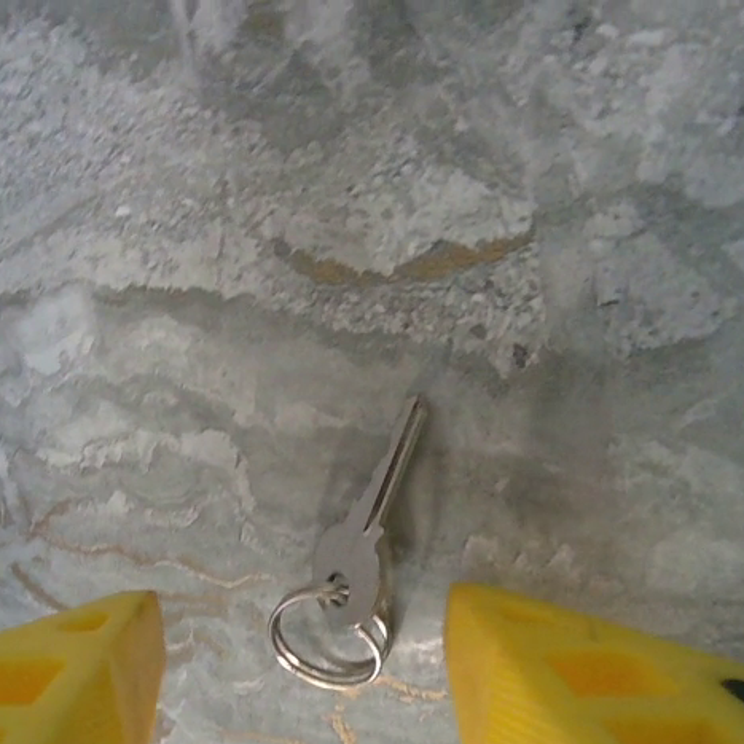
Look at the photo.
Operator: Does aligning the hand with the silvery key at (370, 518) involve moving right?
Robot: Yes.
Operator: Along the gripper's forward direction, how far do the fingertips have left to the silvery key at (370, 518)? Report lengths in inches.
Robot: 0.6 inches.
